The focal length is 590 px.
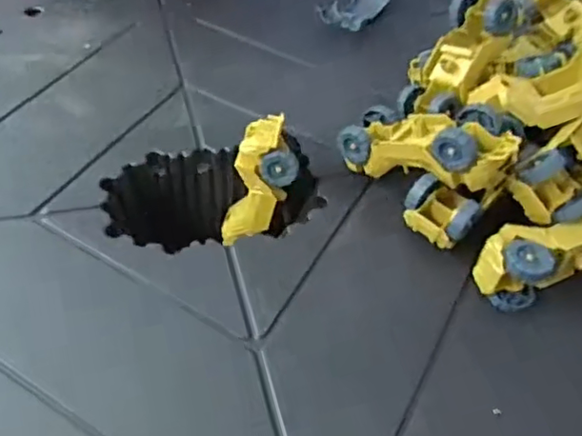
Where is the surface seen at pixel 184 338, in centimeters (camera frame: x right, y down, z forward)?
(-9.2, 10.4, 50.0)

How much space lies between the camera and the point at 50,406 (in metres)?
0.441

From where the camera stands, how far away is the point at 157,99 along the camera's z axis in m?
0.693

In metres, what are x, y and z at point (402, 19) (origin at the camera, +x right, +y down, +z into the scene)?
(0.145, -0.263, 0.807)

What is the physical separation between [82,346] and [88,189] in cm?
17.6

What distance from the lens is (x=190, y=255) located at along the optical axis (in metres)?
0.556

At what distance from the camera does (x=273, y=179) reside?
1.985 ft

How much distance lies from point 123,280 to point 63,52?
1.144ft

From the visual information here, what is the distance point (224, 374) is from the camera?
484 mm

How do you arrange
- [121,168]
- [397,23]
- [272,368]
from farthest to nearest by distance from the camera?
[397,23] > [121,168] > [272,368]

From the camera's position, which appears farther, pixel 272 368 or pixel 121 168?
pixel 121 168

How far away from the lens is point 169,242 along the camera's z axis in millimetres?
664

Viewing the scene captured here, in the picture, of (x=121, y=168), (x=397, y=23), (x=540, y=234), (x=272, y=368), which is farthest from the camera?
(x=397, y=23)

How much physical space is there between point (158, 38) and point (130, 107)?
5.33 inches

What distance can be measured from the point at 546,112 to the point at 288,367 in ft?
1.137

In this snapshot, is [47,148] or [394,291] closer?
[394,291]

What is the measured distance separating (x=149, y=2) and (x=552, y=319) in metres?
0.641

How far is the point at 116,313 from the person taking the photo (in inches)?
19.83

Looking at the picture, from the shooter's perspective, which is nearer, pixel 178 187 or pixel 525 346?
pixel 525 346

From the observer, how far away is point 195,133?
668 mm

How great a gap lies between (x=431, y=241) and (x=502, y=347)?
0.117 meters

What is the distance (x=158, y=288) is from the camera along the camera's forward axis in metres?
0.524

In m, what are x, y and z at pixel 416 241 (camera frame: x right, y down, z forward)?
(0.120, 0.023, 0.592)
